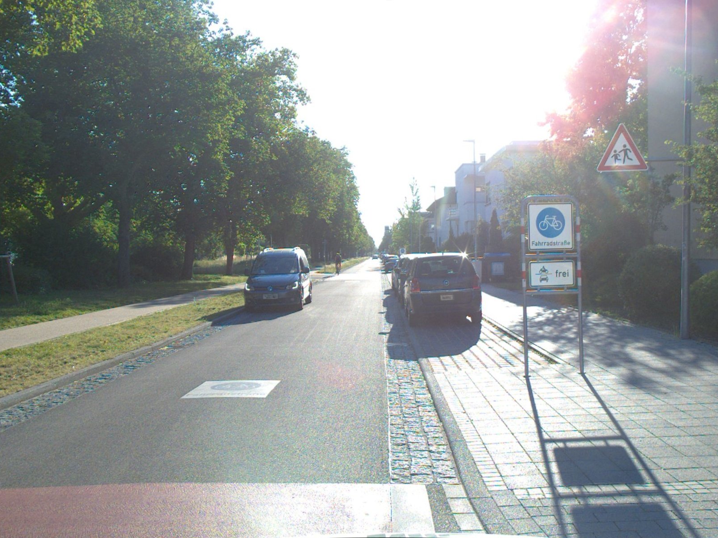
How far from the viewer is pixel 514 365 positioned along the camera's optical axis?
33.8 ft

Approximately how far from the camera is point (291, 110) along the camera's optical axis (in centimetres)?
4386

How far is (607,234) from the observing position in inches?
743

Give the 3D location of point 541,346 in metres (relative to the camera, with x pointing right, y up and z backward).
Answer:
(3.05, -1.23, -12.00)

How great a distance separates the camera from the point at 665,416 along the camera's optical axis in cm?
676

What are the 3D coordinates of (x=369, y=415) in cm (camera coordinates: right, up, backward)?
(11, -144, -748)

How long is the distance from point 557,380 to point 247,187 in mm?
40641

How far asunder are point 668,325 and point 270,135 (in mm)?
34403

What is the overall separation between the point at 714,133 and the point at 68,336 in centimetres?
1201

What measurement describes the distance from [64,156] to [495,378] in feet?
74.9

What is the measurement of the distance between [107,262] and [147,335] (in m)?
16.0

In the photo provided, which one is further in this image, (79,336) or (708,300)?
(79,336)

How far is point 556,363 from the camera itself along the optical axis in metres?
10.0

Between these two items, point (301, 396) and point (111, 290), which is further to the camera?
point (111, 290)

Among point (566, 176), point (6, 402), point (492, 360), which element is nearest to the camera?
point (6, 402)

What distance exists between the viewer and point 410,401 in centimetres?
826

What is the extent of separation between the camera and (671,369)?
9.15 meters

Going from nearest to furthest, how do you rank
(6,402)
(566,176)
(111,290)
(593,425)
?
(593,425) → (6,402) → (566,176) → (111,290)

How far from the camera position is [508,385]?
8.72 m

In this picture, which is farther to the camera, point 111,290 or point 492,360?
point 111,290

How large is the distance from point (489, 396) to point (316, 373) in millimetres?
2857

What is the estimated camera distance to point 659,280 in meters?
14.5

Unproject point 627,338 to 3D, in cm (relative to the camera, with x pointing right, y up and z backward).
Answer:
(453, -112, -1209)
